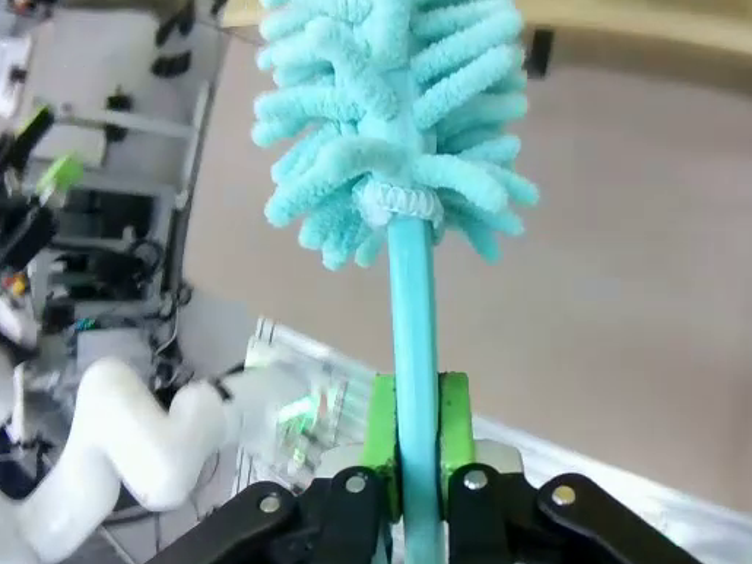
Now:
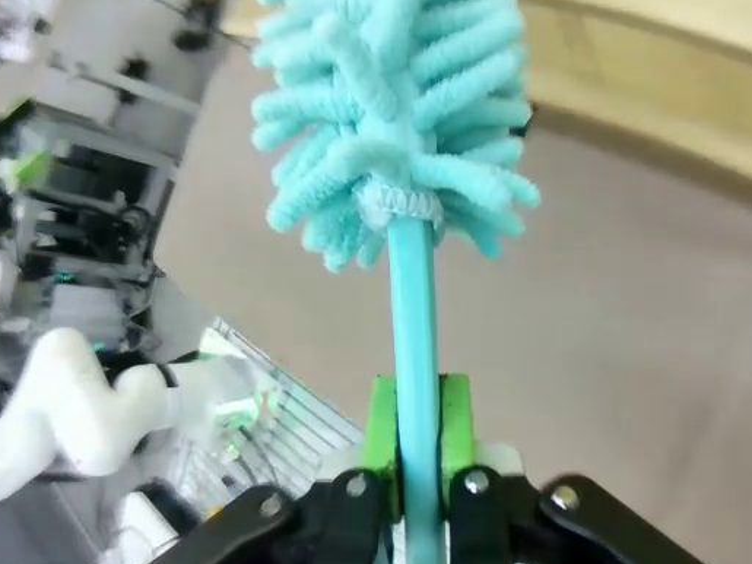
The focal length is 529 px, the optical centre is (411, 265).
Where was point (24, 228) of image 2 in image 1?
[37, 282]
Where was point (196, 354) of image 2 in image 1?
[243, 366]
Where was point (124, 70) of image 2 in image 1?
[110, 107]
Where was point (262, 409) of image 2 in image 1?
[321, 409]
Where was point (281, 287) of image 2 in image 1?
[324, 273]
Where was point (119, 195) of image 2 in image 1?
[127, 231]
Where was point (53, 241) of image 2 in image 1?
[67, 291]
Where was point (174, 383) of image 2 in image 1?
[230, 395]
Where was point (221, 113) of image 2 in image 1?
[227, 117]
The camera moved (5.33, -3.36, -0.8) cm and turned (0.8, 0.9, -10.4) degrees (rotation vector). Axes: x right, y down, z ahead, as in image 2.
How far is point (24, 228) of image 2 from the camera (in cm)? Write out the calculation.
Same point in image 1: (37, 282)
Lens distortion: too large to triangulate
Estimated depth ≈ 170.4 cm
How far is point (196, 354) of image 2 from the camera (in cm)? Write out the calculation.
Same point in image 1: (243, 366)
Lens distortion: too large to triangulate
Estimated depth ≈ 103.8 cm
